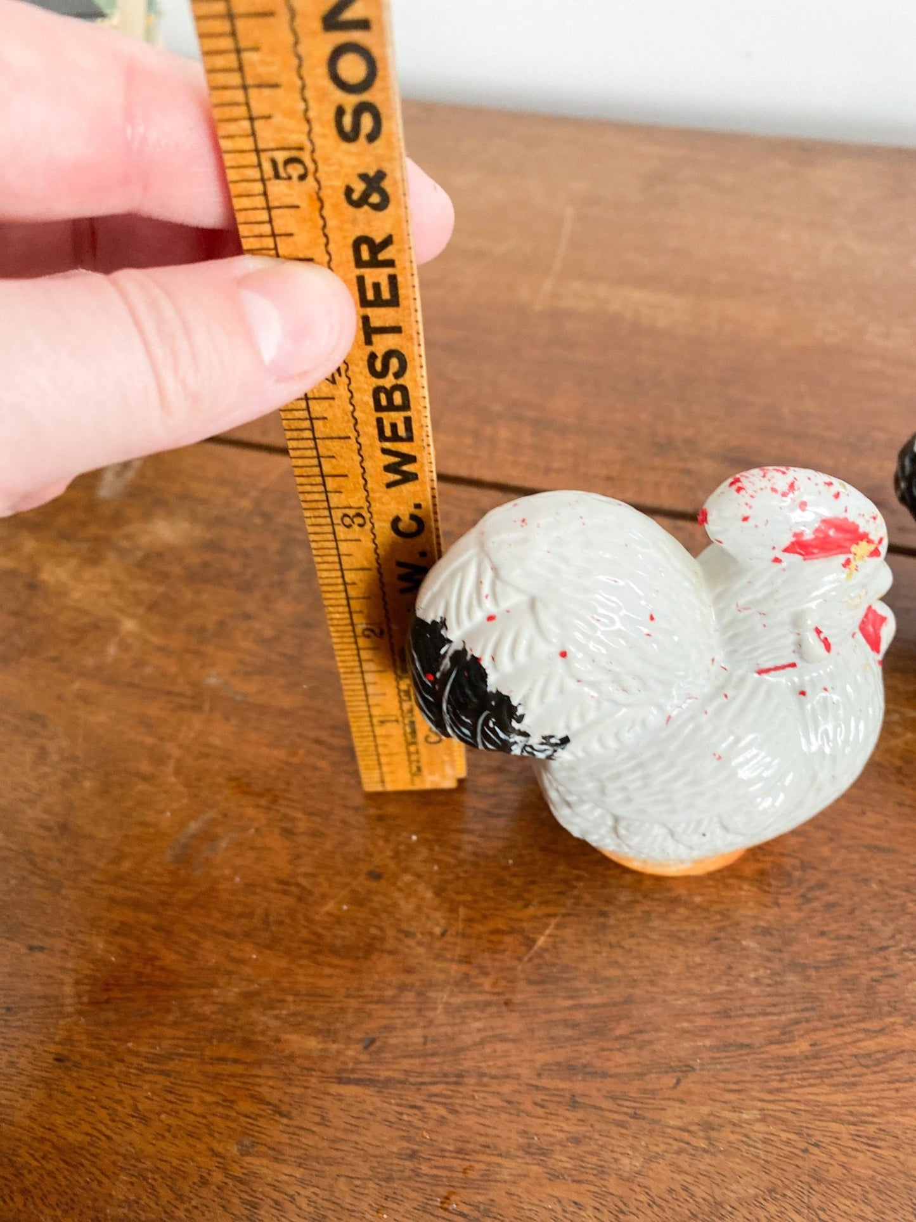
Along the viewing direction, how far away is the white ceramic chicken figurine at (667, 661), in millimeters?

Looks like 259 millimeters.

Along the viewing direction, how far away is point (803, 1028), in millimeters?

Looks like 290 millimeters.

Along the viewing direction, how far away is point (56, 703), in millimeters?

Looks like 352 millimeters.

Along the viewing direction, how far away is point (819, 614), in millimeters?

Looks like 265 millimeters.

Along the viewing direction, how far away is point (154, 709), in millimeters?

Looks like 351 millimeters.

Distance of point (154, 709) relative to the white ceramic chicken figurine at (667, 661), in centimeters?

Looks like 15.2 centimeters.

